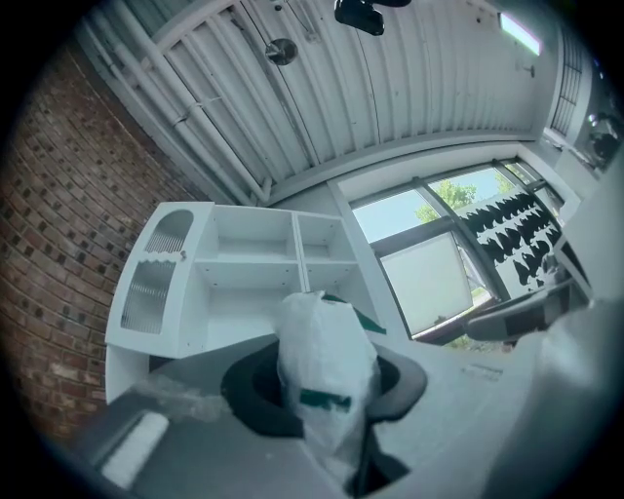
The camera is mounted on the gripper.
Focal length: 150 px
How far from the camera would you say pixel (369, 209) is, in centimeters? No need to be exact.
157 centimeters
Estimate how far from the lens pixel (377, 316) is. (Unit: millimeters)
527 millimeters
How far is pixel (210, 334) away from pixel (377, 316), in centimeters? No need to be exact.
70 centimeters
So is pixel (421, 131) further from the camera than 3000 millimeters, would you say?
no
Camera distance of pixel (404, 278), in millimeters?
1165 millimeters
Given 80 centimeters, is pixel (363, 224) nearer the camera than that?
no
